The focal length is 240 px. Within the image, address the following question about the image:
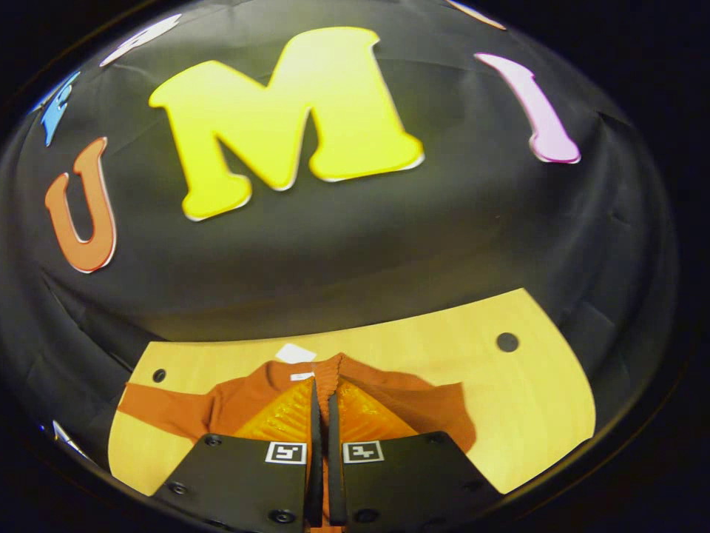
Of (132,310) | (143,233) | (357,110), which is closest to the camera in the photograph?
(357,110)

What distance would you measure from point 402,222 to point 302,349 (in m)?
0.364

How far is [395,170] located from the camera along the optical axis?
312mm

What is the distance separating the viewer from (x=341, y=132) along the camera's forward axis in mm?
273

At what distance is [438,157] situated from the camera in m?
0.307

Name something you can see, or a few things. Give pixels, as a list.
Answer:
- light wooden table (538, 400)

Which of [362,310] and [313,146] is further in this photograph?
[362,310]

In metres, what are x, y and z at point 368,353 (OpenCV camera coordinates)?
(0.033, 0.203, 0.462)

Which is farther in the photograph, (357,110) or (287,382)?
(287,382)

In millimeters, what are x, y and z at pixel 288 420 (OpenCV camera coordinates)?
(-26, 76, 80)

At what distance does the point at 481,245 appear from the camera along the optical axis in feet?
1.371

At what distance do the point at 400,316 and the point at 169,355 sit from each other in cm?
64.4

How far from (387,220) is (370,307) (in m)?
0.218

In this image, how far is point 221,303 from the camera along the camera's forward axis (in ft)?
1.341

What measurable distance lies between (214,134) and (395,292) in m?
0.441

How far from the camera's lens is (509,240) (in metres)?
0.423

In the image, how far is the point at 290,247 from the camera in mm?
359

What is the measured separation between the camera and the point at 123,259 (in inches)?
11.96
